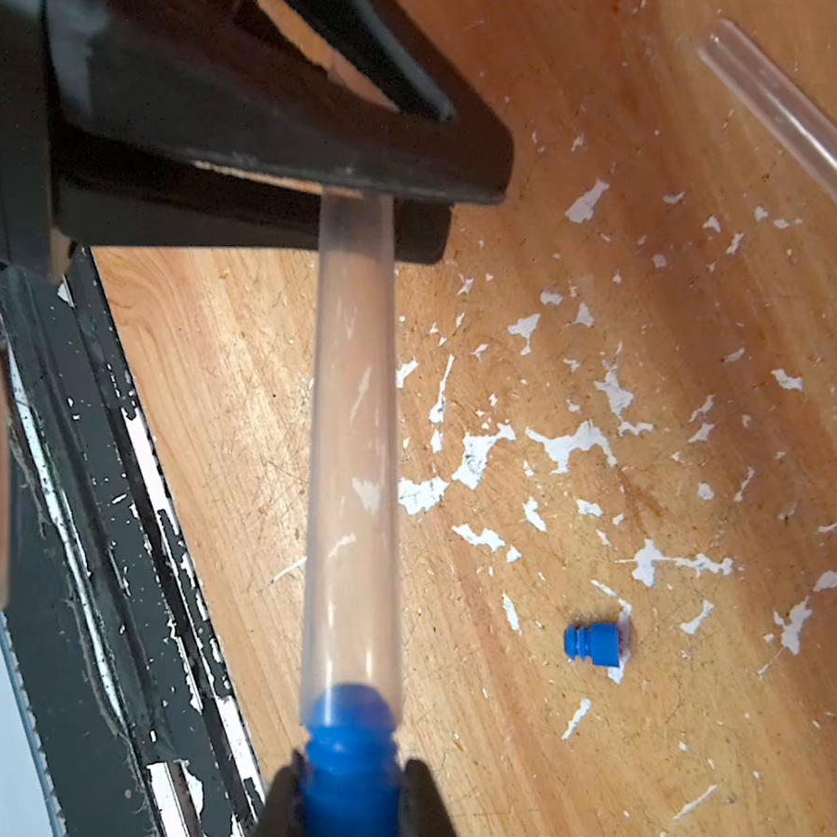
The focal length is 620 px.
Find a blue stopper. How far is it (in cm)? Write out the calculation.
Position in the image: (350, 755)
Opposite edges: (302, 781), (399, 786)
Span in the image = sqrt((399 - 302)^2 + (786 - 781)^2) = 97 px
True span ≈ 1.3 cm
Depth = focal length * true span / span in the image = 620 * 1.3 / 97 = 8.3 cm
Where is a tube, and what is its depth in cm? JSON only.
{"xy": [819, 146], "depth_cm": 23.8}
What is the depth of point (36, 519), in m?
0.34
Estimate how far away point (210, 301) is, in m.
0.31
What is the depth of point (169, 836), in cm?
31.2
